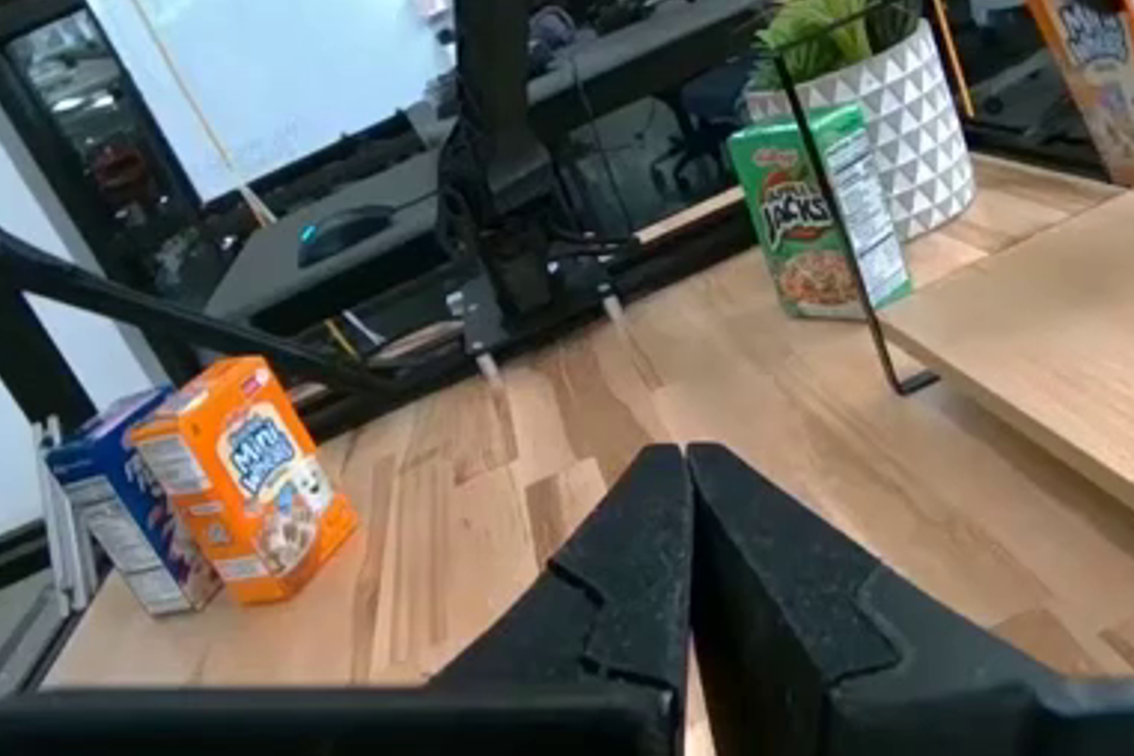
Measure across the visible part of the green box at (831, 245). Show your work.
True span ≈ 12.2 cm
Edges: (792, 119), (853, 315)
Span in pixels = √((853 − 792)² + (315 − 119)²) = 205 px
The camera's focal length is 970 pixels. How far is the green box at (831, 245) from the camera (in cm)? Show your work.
Distance from the camera = focal length × true span ÷ span in pixels = 970 × 12.2 ÷ 205 = 57.7 cm
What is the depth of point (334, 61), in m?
2.841
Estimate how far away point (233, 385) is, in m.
0.548
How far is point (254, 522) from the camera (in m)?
0.540
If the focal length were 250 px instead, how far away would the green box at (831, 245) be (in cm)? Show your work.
Distance from the camera = focal length × true span ÷ span in pixels = 250 × 12.2 ÷ 205 = 14.9 cm
